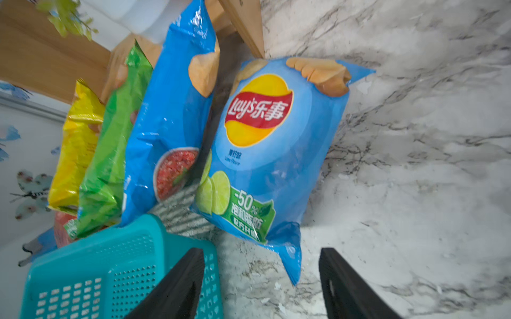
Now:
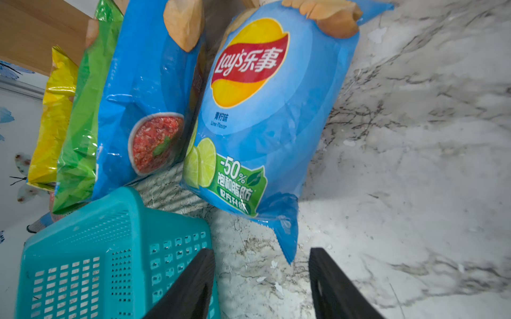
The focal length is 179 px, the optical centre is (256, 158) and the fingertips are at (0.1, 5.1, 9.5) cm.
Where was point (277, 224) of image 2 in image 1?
[282, 249]
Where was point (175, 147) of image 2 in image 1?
[187, 174]
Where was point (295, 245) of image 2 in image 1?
[299, 269]
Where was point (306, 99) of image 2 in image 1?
[307, 145]
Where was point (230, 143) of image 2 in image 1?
[243, 178]
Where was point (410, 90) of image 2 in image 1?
[392, 135]
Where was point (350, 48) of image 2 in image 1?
[342, 103]
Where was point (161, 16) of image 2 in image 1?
[186, 69]
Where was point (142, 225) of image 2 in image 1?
[165, 250]
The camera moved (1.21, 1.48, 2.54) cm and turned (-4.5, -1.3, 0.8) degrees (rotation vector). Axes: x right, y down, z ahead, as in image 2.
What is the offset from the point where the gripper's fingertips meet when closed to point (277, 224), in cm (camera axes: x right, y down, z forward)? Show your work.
Match in image 1: (282, 249)
Lens distortion: small
Corrected for the turn = (282, 249) rotated by (4.5, 1.3, -0.8) degrees = (286, 232)
Disparity in x = 286 − 277 = 9 px, too small to triangulate
Estimated depth ≈ 13.0 cm
Right of the camera ≈ 1.5 cm
Down from the camera ≈ 4.5 cm
Offset = (right, down, depth) − fingertips = (1.5, 4.5, 13.0) − (0.1, 5.1, 9.5) = (1.4, -0.6, 3.5) cm
If I closed now, would that point be between the fingertips? no
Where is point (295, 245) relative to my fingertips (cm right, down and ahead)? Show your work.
Match in image 1: (299, 269)
Lens distortion: small
Corrected for the turn = (299, 269) rotated by (4.5, 1.3, -0.8) degrees = (303, 250)
Disparity in x = 303 − 295 = 8 px, too small to triangulate
Estimated depth ≈ 13.1 cm
Right of the camera ≈ 2.8 cm
Down from the camera ≈ 6.0 cm
Offset = (right, down, depth) − fingertips = (2.8, 6.0, 13.1) − (0.1, 5.1, 9.5) = (2.7, 0.9, 3.6) cm
If I closed now, would that point be between the fingertips? no
